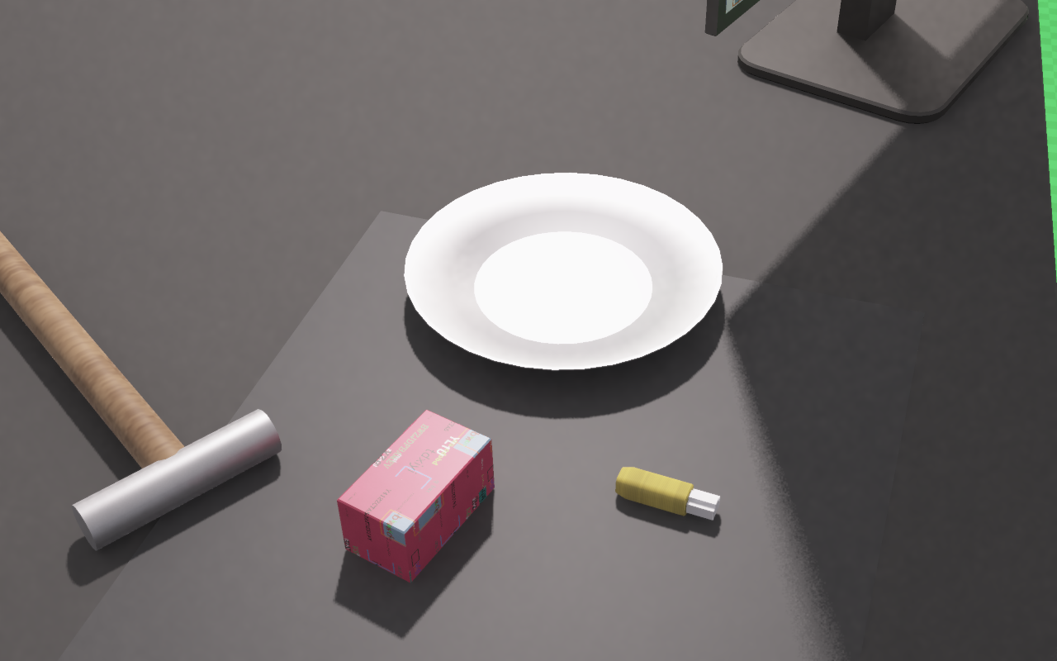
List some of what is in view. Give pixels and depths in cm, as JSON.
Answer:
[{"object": "plate", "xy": [563, 271], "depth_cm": 86.0}, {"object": "hammer", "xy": [130, 420], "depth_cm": 73.7}]

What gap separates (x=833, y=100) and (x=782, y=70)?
0.155ft

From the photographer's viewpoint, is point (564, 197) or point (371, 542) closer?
point (371, 542)

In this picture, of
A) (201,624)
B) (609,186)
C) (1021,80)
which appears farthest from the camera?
(1021,80)

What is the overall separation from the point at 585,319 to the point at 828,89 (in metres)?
0.32

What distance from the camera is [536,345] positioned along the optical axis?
31.59 inches

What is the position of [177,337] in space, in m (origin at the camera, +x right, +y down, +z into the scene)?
(-0.217, 0.004, 0.827)

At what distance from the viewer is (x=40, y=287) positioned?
82.9 centimetres

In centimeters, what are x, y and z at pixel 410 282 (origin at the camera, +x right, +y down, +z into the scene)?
(-7.3, -2.9, 82.6)

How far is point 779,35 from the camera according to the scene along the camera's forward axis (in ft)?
3.53

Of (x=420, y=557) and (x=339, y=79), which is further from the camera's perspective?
(x=339, y=79)

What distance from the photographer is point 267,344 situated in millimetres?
820

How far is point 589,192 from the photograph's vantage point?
90.4 cm

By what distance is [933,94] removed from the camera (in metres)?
1.00

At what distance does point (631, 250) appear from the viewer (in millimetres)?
875

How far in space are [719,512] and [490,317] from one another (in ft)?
0.66

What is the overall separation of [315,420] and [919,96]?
0.53 metres

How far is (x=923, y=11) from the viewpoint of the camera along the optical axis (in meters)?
1.10
